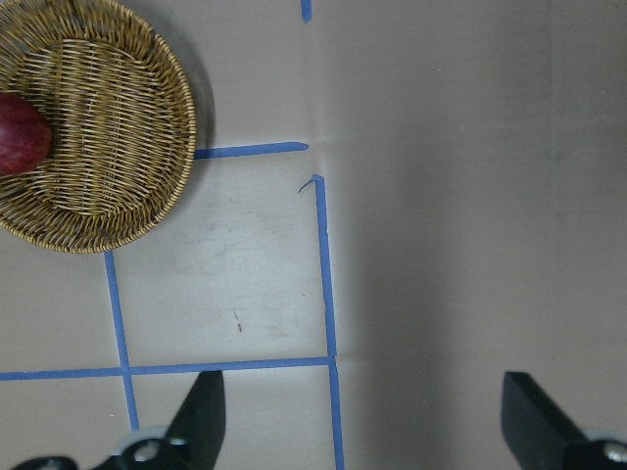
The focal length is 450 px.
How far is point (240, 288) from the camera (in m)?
0.50
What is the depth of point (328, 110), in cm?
46.5
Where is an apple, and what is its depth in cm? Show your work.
Location: (24, 129)
Opposite edges: (26, 101), (26, 171)
Span in pixels = 171 − 101 = 70 px
True span ≈ 6.8 cm
Depth = focal length × true span / span in pixels = 450 × 6.8 / 70 = 43.7 cm
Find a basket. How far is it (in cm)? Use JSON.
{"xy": [90, 64], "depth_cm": 46.2}
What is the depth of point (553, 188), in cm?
46.6
